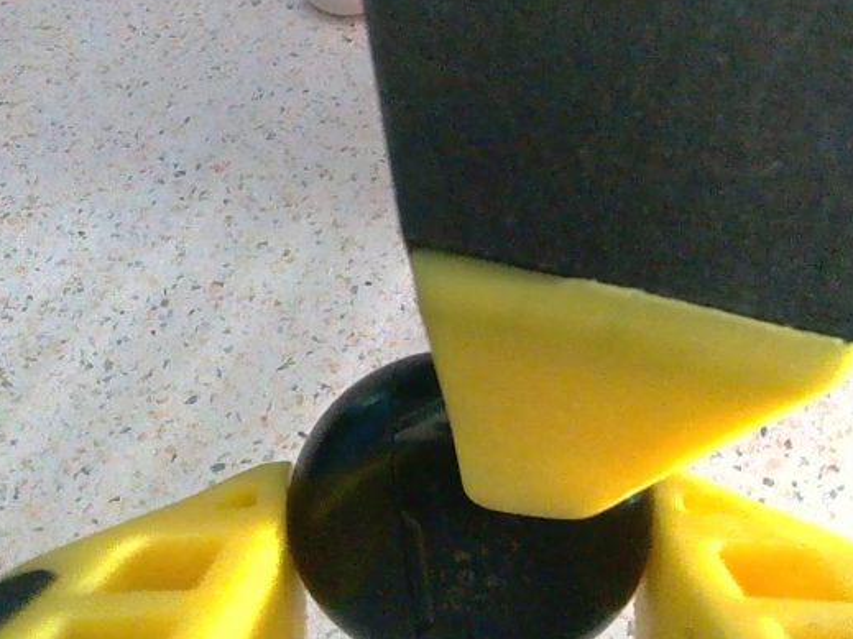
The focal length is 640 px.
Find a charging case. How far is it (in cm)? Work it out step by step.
Location: (429, 537)
Opposite edges: (306, 442), (599, 631)
Size in the image = √((599 - 306)² + (631 - 442)²) = 349 px
True size ≈ 4.5 cm
Distance from the camera = focal length × true size / size in the image = 640 × 4.5 / 349 = 8.3 cm
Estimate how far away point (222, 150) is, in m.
0.271
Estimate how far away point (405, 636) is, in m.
0.080
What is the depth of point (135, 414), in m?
0.222
